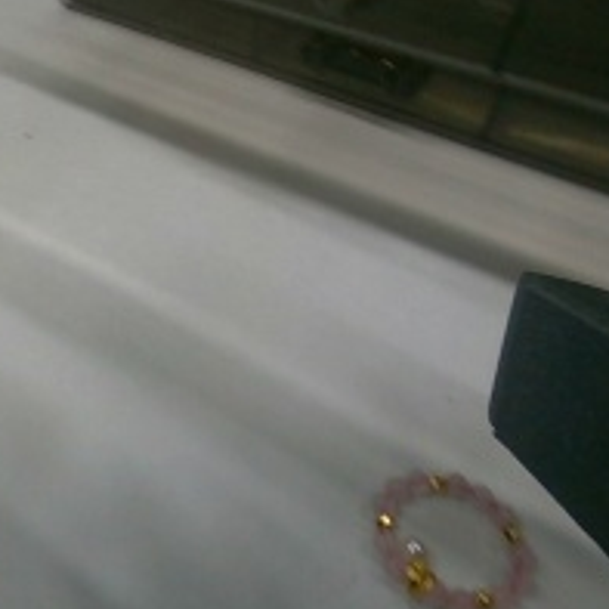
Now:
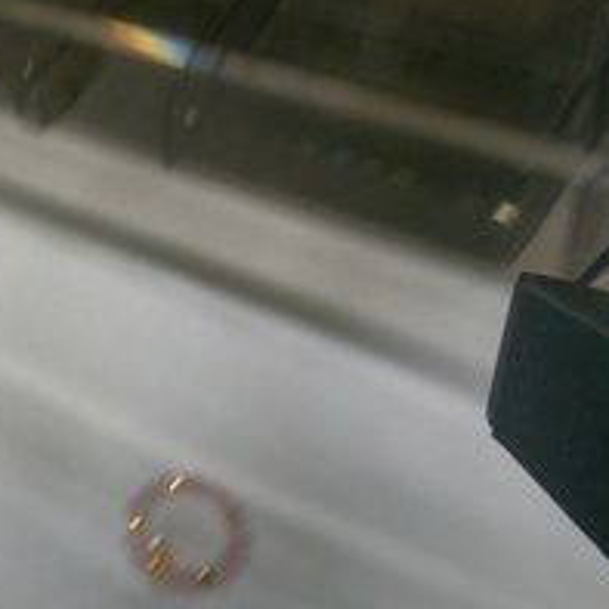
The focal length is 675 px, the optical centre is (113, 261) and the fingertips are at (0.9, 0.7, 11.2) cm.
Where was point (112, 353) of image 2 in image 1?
[337, 324]
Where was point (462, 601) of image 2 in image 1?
out of view
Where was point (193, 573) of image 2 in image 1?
[469, 595]
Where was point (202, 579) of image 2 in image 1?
[483, 604]
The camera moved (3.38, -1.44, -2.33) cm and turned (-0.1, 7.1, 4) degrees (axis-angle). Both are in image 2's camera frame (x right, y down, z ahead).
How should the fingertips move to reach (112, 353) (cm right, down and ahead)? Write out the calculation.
Same point in image 1: (337, 324)
Lens distortion: small
With the camera's turn undone = (337, 324) rotated by (0.1, -7.1, -4) degrees = (251, 308)
Disparity in x = 251 - 112 = 139 px
Pixels from centre = 251 - 113 = 138 px
Depth = (focal length * move right - pixels from centre * move ahead) / disparity = (675 * 3.38 - 138 * (-2.33)) / 139 = (2281.5 - (-321.54)) / 139 = 2603.04 / 139 = 18.7 cm
Right of the camera = (x - centre x) * depth / focal length = (112 - 113) * 18.7 / 675 = 0.0 cm
Down from the camera = (y - centre y) * depth / focal length = (353 - 261) * 18.7 / 675 = 2.5 cm
From the fingertips = (right, down, depth) - fingertips = (0.0, 2.5, 18.7) - (0.9, 0.7, 11.2) = (-0.9, 1.8, 7.5) cm
Would closing now pinch that exact spot? no
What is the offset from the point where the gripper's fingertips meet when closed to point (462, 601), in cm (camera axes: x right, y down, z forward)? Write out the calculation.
Same point in image 1: out of view, so can't triangulate
Estimated depth ≈ 14.6 cm
Right of the camera = (x - centre x) * depth / focal length = (462 - 113) * 14.6 / 675 = 7.5 cm
Down from the camera = (y - centre y) * depth / focal length = (601 - 261) * 14.6 / 675 = 7.4 cm
From the fingertips = (right, down, depth) - fingertips = (7.5, 7.4, 14.6) - (0.9, 0.7, 11.2) = (6.6, 6.7, 3.4) cm
Would closing now pinch that exact spot? no
